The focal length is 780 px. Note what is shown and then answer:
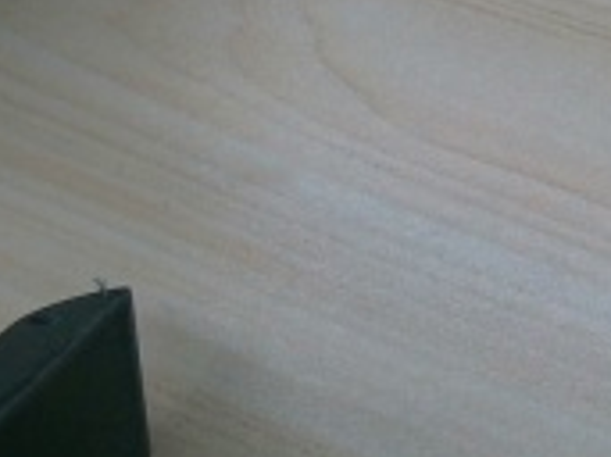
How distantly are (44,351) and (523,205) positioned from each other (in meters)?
0.070

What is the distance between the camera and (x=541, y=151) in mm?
117

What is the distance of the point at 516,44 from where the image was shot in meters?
0.128

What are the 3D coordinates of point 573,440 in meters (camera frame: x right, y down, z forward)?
(0.034, 0.027, 0.094)

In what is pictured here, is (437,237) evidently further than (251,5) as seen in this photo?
No

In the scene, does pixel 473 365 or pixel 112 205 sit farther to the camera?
pixel 112 205

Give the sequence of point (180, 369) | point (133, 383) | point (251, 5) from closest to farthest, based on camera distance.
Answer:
1. point (133, 383)
2. point (180, 369)
3. point (251, 5)

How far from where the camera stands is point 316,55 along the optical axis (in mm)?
133

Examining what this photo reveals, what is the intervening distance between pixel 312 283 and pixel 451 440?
0.098 feet

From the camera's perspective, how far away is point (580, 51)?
0.126 meters

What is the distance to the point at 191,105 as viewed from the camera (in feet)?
0.430

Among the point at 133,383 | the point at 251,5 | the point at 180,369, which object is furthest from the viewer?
the point at 251,5

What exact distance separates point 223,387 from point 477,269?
0.038 metres

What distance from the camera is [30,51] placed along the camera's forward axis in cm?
14.2

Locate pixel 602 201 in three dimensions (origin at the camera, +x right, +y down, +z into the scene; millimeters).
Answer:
(44, -4, 111)

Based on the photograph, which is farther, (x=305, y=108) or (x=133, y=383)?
(x=305, y=108)

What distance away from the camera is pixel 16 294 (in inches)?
4.63

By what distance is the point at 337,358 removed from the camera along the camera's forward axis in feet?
0.345

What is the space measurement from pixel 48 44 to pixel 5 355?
0.273ft

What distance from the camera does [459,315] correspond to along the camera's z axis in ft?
0.346

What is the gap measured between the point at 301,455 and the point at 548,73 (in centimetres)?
7.2

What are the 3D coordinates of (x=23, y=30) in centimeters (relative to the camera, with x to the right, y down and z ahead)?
(-4.8, -3.4, 14.5)
